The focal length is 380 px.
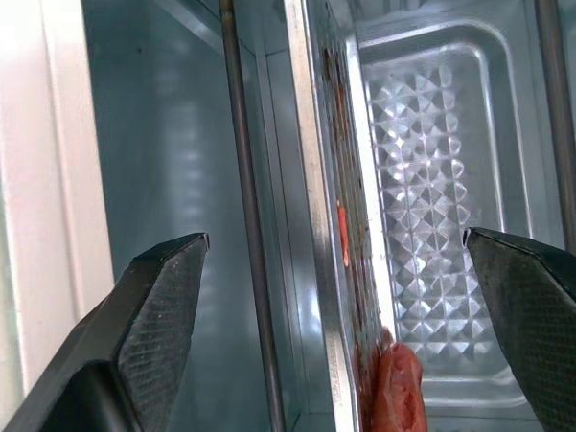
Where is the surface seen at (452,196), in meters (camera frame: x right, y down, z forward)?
(0.111, -0.013, 0.253)

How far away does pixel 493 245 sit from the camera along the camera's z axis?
88 mm

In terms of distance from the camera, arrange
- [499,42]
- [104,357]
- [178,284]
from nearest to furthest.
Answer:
[104,357]
[178,284]
[499,42]

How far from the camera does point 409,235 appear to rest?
26.0 cm

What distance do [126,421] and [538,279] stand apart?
0.08m

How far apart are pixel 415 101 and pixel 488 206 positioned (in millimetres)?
86

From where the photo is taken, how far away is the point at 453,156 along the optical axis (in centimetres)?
25.3

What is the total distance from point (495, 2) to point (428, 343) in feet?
0.72

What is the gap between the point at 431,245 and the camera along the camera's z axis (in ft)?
0.84

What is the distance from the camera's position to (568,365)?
0.06 metres

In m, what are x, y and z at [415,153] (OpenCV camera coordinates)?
(0.087, -0.043, 0.259)

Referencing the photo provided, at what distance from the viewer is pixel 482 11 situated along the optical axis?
230 mm

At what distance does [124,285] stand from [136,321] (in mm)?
10

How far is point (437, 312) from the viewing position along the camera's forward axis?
0.831 ft

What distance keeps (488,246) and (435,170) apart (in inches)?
7.00

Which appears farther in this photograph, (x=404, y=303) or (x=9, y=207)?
(x=404, y=303)

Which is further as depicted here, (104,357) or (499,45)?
(499,45)

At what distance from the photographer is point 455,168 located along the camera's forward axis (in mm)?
252

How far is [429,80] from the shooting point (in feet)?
0.83

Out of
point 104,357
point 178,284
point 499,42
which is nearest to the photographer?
point 104,357

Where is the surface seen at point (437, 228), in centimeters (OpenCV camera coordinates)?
(10.1, 0.8, 25.5)

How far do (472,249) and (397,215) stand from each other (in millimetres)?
166
